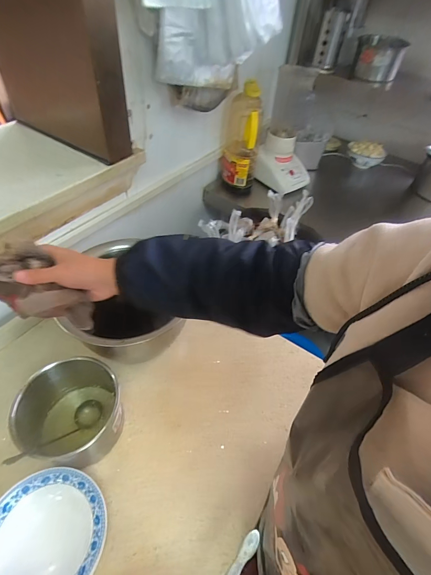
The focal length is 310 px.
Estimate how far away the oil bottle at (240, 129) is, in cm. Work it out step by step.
Edges: (250, 79), (234, 193)
True size ≈ 34.8 cm
Apparent size = √((250 - 234)² + (193 - 79)²) = 115 px
Depth = focal length × true size / apparent size = 310 × 34.8 / 115 = 93.8 cm
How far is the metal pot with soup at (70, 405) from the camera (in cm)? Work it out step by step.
Edges: (8, 416), (123, 415)
True size ≈ 19.1 cm
Apparent size = √((123 - 8)² + (416 - 415)²) = 115 px
Depth = focal length × true size / apparent size = 310 × 19.1 / 115 = 51.5 cm
